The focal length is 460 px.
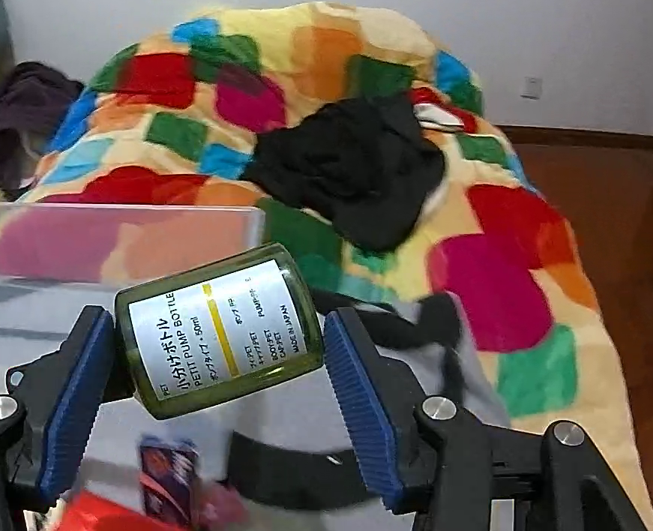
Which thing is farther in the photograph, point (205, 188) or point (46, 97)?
point (46, 97)

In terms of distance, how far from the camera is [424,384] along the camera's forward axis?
0.28m

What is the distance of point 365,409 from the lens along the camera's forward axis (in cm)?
8.8

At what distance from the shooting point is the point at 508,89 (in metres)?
1.76

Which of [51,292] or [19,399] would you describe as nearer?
[19,399]

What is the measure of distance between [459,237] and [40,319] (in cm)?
47.7

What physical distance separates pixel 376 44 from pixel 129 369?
0.86 metres

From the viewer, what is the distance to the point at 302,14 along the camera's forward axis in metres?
0.81

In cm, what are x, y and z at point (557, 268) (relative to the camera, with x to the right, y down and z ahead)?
(30.4, 1.3, 55.3)

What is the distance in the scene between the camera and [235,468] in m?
0.23

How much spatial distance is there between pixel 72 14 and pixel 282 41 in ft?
3.97

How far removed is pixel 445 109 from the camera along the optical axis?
2.686ft

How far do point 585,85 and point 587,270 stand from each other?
0.98m

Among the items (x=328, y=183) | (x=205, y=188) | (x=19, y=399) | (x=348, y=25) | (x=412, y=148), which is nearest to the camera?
(x=19, y=399)

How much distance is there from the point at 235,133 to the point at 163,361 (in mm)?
727

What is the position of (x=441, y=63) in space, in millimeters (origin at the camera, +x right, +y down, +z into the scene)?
(262, -410, 897)

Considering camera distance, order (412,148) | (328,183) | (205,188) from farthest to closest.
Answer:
(412,148), (328,183), (205,188)

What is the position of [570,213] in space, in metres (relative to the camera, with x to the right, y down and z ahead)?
(0.896, -0.152, 1.511)

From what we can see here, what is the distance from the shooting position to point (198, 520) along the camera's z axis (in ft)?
0.65

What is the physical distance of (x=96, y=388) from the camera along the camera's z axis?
0.284ft

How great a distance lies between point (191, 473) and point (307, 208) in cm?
46.4

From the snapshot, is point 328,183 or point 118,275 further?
point 328,183

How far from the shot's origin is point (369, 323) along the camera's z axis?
0.31m
